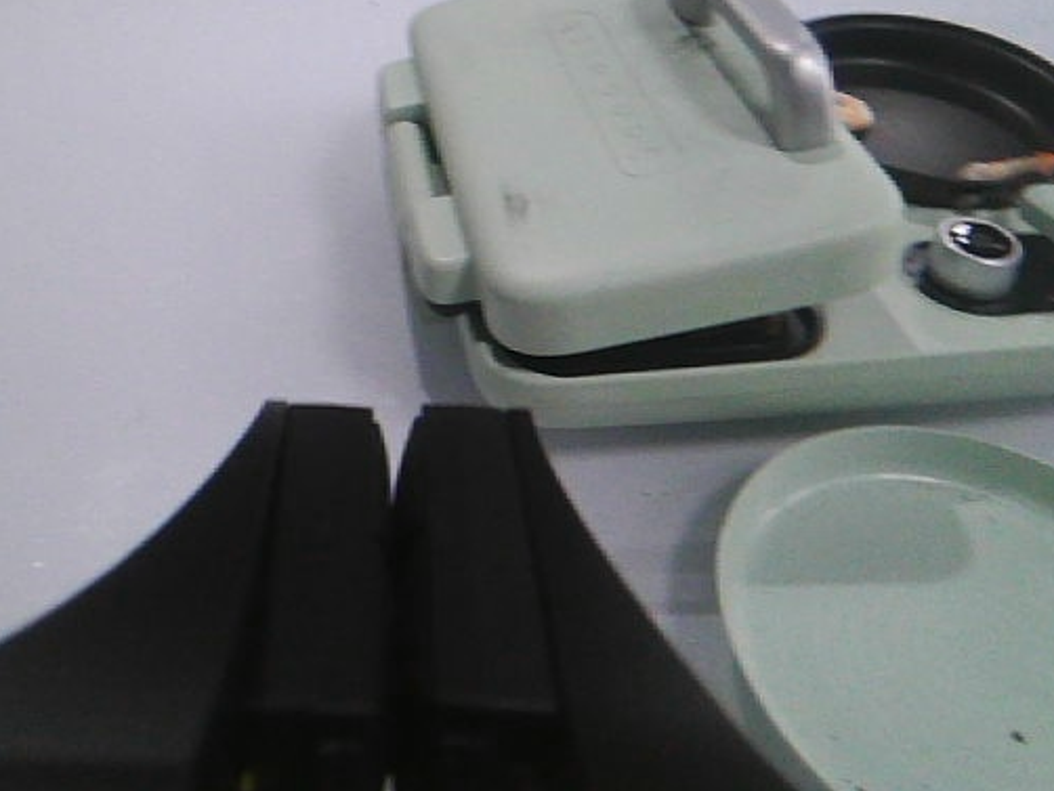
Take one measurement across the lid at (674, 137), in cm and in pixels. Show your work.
Physical size ≈ 15.7 cm
Endpoints: (448, 185), (833, 105)
Size in pixels = √((833 − 448)² + (185 − 105)²) = 393 px
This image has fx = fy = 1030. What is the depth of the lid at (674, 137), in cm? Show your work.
Distance = focal length × physical size ÷ size in pixels = 1030 × 15.7 ÷ 393 = 41.1 cm
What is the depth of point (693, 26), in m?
0.500
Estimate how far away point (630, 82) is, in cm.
47.5
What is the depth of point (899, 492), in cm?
42.7
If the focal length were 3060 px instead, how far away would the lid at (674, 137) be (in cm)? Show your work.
Distance = focal length × physical size ÷ size in pixels = 3060 × 15.7 ÷ 393 = 122.2 cm
